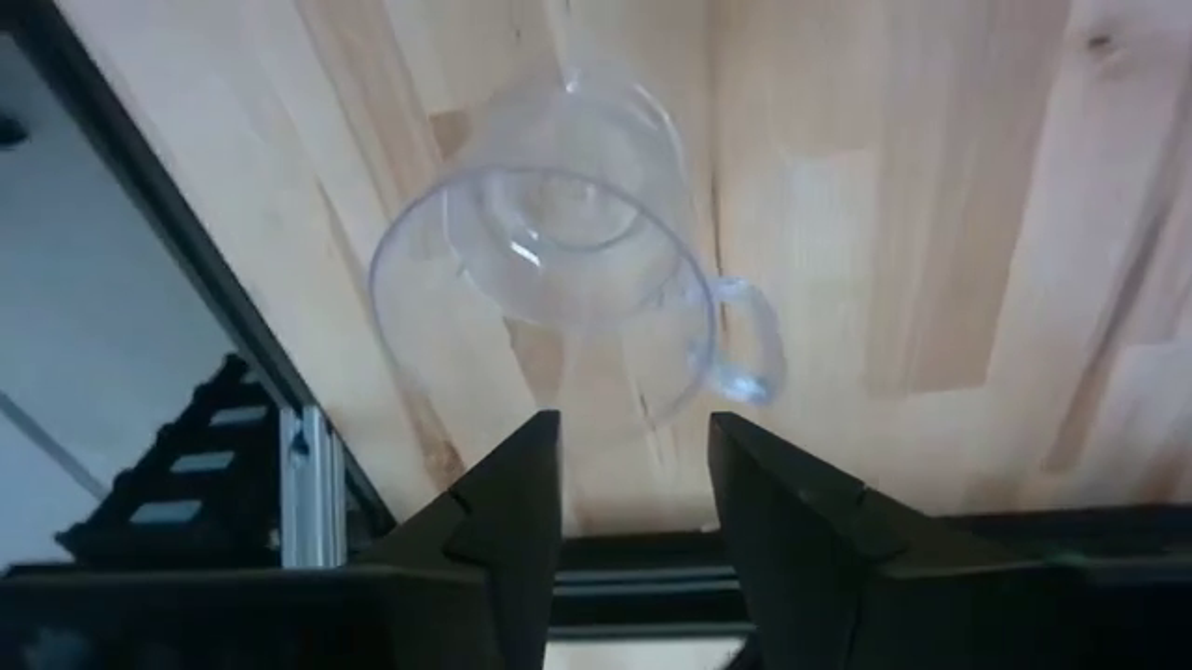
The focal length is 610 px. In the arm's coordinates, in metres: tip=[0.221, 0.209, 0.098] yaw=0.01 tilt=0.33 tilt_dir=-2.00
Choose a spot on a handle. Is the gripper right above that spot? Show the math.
Handle: at (747, 388)
Spot straight below the gripper: (675, 188)
Error right in the image ≈ 0.034 m
Error up in the image ≈ -0.077 m
Image right, in the arm's axes = (cos(yaw), sin(yaw)) = (cos(0.01), sin(0.01)) = (1.000, 0.010)
Image up, in the arm's axes = (-sin(yaw), cos(yaw)) = (-0.010, 1.000)
Move = error right × image right + error up × image up = 0.034 × (1.000, 0.010) + (-0.077) × (-0.010, 1.000) = (0.035, -0.077) m
New position = tip + move = (0.221, 0.209) + (0.035, -0.077) = (0.256, 0.132) m
Distance to move = √(0.035² + (-0.077)²) = 0.085 m
Lined up (within 0.02 m)? 0.085 ≥ 0.02, so no
